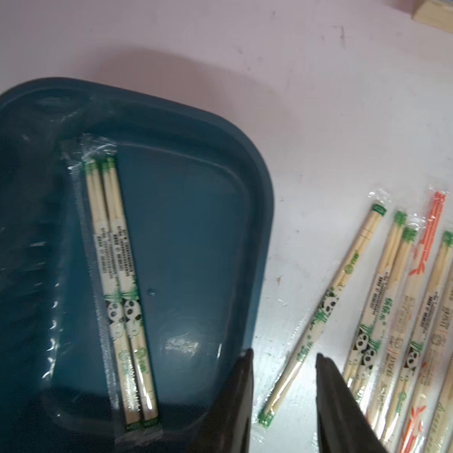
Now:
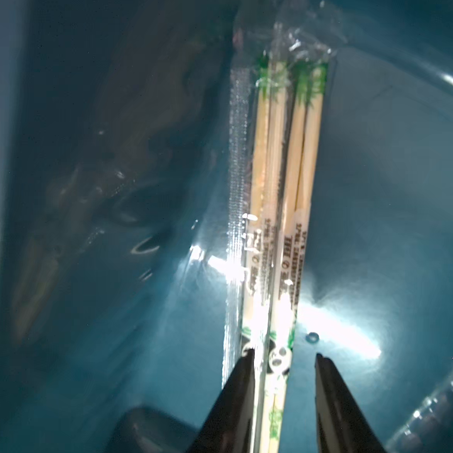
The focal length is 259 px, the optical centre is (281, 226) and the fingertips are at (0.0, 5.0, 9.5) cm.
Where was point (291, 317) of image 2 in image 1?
[130, 280]
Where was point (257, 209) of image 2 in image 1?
[96, 225]
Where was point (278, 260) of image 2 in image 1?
[113, 248]
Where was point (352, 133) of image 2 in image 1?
[134, 178]
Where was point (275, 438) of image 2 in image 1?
[146, 371]
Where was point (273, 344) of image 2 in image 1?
[125, 300]
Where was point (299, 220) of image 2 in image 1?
[118, 224]
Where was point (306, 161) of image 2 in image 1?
[115, 195]
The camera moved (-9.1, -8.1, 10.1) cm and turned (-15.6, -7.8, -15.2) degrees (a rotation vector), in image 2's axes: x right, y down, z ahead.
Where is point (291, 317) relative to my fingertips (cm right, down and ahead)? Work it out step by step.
Same point in image 1: (130, 280)
Lens distortion: small
Without the rotation = (130, 280) rotated by (15.6, 7.8, 15.2) degrees = (175, 174)
Parallax in y = 174 − 317 = -143 px
Pixels from centre = 174 − 226 = -52 px
Depth = (focal length × move down − pixels from centre × move ahead) / parallax = (259 × (-8.1) − (-52) × 10.1) / (-143) = (-2097.9 − (-525.2)) / (-143) = -1572.7 / (-143) = 11.0 cm
Right of the camera ≈ 0.4 cm
Down from the camera ≈ 3.6 cm
Offset = (right, down, depth) − fingertips = (0.4, 3.6, 11.0) − (0.0, 5.0, 9.5) = (0.4, -1.4, 1.5) cm
Is that point where the fingertips would close? no
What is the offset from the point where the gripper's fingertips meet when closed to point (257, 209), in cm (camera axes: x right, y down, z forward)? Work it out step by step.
Same point in image 1: (96, 225)
Lens distortion: small
Without the rotation = (96, 225) rotated by (15.6, 7.8, 15.2) degrees = (151, 112)
Parallax in x = 151 − 257 = -106 px
Pixels from centre = 151 − 281 = -130 px
Depth = (focal length × move right − pixels from centre × move ahead) / parallax = (259 × (-9.1) − (-130) × 10.1) / (-106) = (-2356.9 − (-1313)) / (-106) = -1043.9 / (-106) = 9.8 cm
Right of the camera = (x − centre x) × depth / focal length = (257 − 281) × 9.8 / 259 = -0.9 cm
Down from the camera = (y − centre y) × depth / focal length = (209 − 226) × 9.8 / 259 = -0.6 cm
Offset = (right, down, depth) − fingertips = (-0.9, -0.6, 9.8) − (0.0, 5.0, 9.5) = (-0.9, -5.6, 0.3) cm
Is that point where the fingertips would close? no
